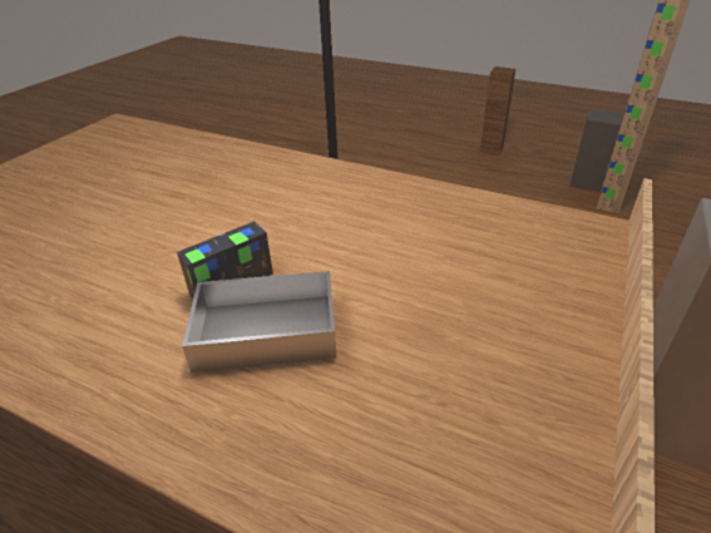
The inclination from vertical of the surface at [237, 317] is 90 degrees.
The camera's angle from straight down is 51 degrees.
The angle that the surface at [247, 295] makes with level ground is 90 degrees.
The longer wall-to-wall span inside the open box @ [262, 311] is 0.268 m.
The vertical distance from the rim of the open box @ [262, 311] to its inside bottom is 0.068 m.
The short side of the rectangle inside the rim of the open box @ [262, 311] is 0.164 m.
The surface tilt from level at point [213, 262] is 89 degrees.
